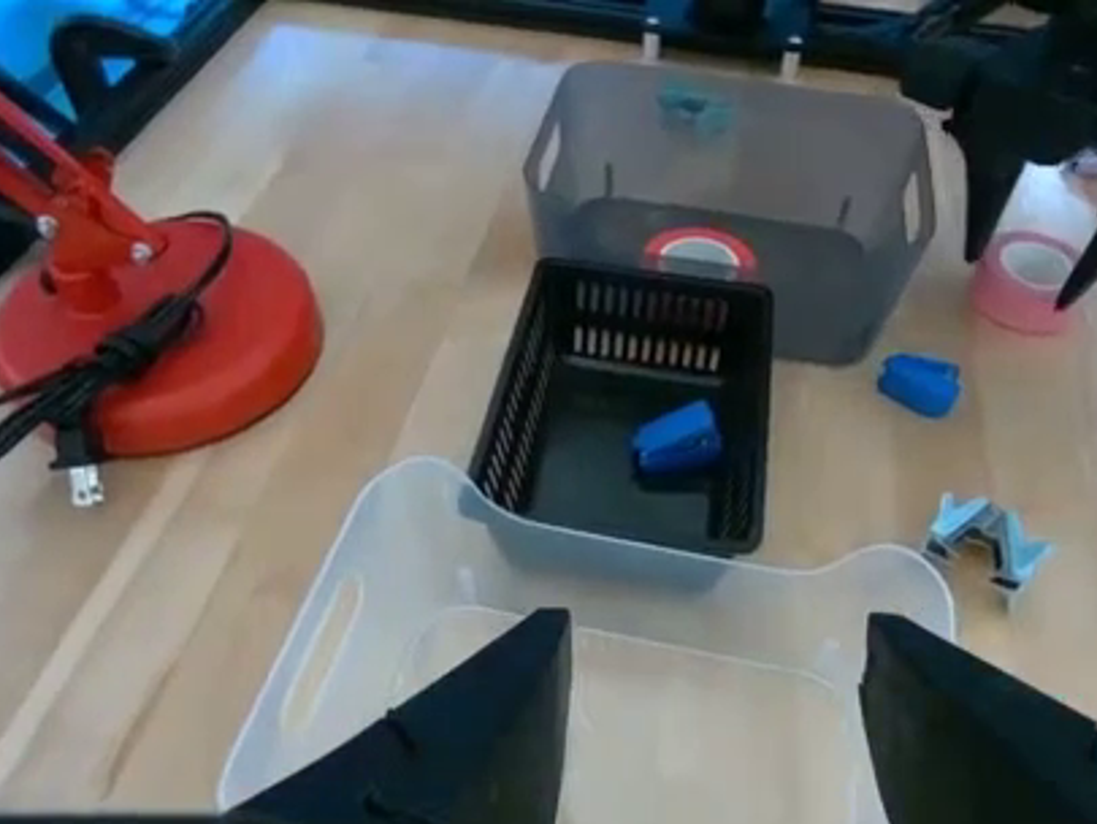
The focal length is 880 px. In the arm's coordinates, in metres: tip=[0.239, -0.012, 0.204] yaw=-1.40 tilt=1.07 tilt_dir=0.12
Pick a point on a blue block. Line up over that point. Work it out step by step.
Blue block: at (675, 440)
Going straight down, the gripper lands: below the image
Error right in the image ≈ 0.027 m
Error up in the image ≈ 0.221 m
Image right, in the arm's axes = (cos(yaw), sin(yaw)) = (cos(-1.40), sin(-1.40)) = (0.170, -0.985)
Image up, in the arm's axes = (-sin(yaw), cos(yaw)) = (0.985, 0.170)
Move = error right * image right + error up * image up = 0.027 * (0.170, -0.985) + 0.221 * (0.985, 0.170) = (0.222, 0.011) m
New position = tip + move = (0.239, -0.012) + (0.222, 0.011) = (0.461, -0.001) m
Distance to move = sqrt(0.222^2 + 0.011^2) = 0.222 m
Lined up to begin with (within 0.02 m)? 0.222 >= 0.02, so no
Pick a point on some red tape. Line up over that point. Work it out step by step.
Red tape: at (697, 250)
Going straight down, the gripper lands: below the image
Error right in the image ≈ 0.039 m
Error up in the image ≈ 0.338 m
Image right, in the arm's axes = (cos(yaw), sin(yaw)) = (cos(-1.40), sin(-1.40)) = (0.170, -0.985)
Image up, in the arm's axes = (-sin(yaw), cos(yaw)) = (0.985, 0.170)
Move = error right * image right + error up * image up = 0.039 * (0.170, -0.985) + 0.338 * (0.985, 0.170) = (0.340, 0.019) m
New position = tip + move = (0.239, -0.012) + (0.340, 0.019) = (0.579, 0.007) m
Distance to move = sqrt(0.340^2 + 0.019^2) = 0.341 m
Lined up to begin with (within 0.02 m)? 0.341 >= 0.02, so no
